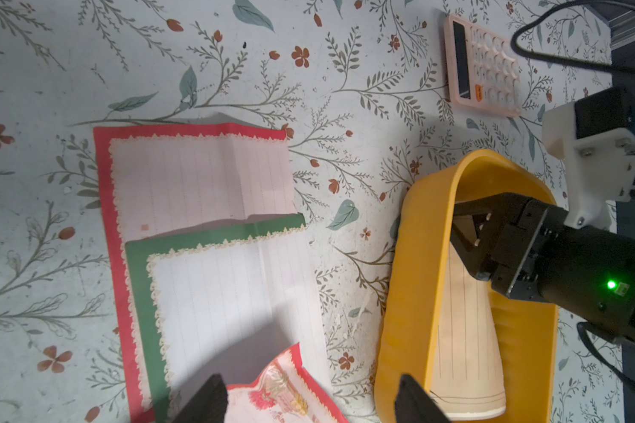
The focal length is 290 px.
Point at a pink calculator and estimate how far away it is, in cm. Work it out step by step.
Position in the image: (481, 72)
Edges: (482, 27), (482, 111)
Apparent size = 111 - 27 = 84 px
True size ≈ 8.8 cm
Depth = focal length · true size / apparent size = 290 · 8.8 / 84 = 30.4 cm
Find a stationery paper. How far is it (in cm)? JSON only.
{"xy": [228, 289], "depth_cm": 19.2}
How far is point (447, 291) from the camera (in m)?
0.267
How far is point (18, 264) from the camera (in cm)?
15.0
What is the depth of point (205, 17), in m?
0.197
